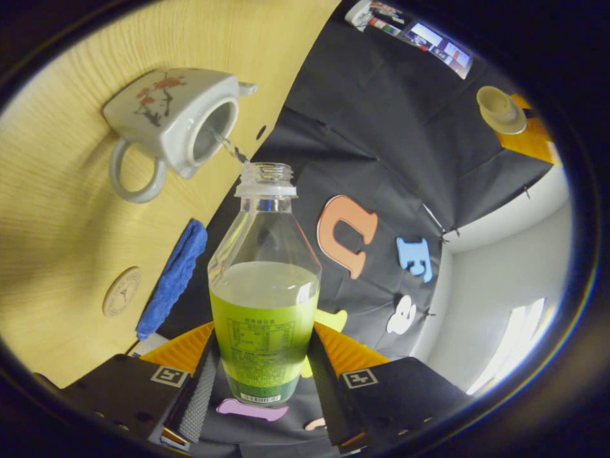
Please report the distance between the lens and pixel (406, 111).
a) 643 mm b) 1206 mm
a
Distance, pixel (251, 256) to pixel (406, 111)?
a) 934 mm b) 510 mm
a
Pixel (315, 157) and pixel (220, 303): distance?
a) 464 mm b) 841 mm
b
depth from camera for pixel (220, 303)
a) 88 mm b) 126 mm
a
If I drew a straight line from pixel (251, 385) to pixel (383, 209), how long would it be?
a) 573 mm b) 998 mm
b
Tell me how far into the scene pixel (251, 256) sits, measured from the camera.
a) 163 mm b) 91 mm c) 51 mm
b
